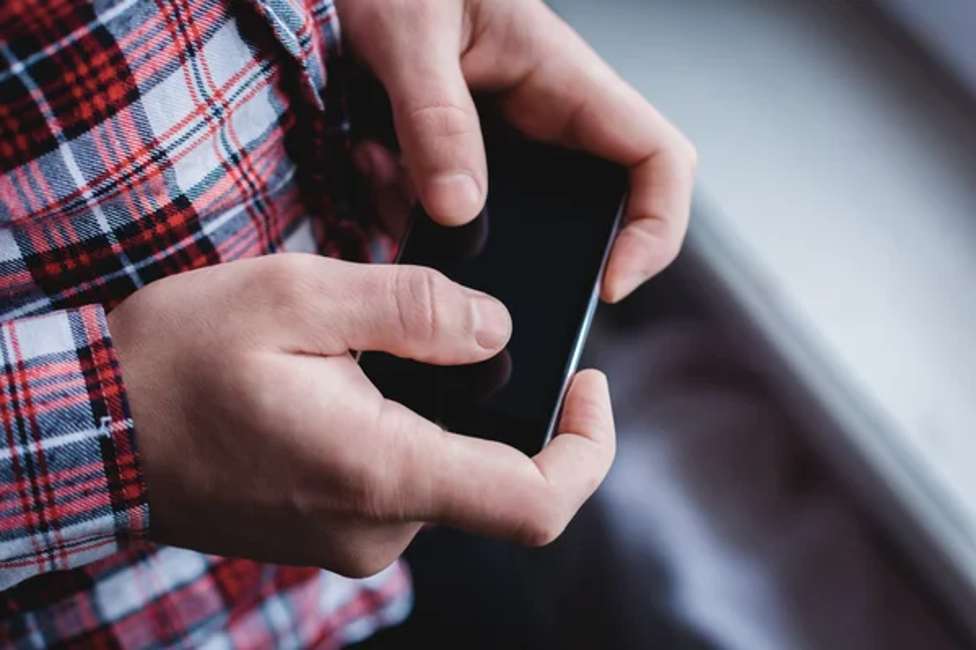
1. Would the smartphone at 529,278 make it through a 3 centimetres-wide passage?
No.
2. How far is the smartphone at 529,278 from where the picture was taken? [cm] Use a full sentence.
The z-distance from the camera to the smartphone at 529,278 is 33.0 centimetres.
